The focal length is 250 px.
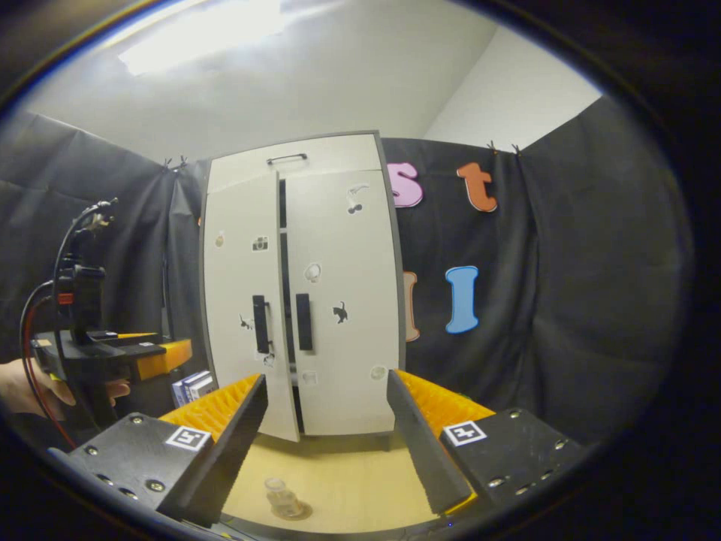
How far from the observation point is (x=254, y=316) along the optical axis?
485 millimetres

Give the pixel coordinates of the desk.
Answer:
(337, 481)

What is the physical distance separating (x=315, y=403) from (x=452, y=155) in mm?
1261

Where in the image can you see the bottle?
(279,497)

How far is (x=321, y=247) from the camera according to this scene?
0.544 m

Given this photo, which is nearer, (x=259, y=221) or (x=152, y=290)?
(x=259, y=221)

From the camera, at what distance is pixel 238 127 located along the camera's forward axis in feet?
5.891

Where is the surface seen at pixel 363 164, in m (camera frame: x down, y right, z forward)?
(-0.324, 0.016, 0.598)

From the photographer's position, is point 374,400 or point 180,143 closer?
point 374,400

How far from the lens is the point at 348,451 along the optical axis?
0.589 meters

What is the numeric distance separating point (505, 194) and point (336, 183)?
0.915 meters

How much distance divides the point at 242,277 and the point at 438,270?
0.749 meters

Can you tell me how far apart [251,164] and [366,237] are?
417 millimetres

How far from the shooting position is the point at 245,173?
0.582 m

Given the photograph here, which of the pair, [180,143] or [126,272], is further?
[180,143]

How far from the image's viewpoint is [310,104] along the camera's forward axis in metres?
1.756

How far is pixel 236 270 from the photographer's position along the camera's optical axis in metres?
0.505

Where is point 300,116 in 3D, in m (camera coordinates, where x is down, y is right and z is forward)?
(-1.763, -0.521, 1.905)

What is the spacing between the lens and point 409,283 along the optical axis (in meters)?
0.948
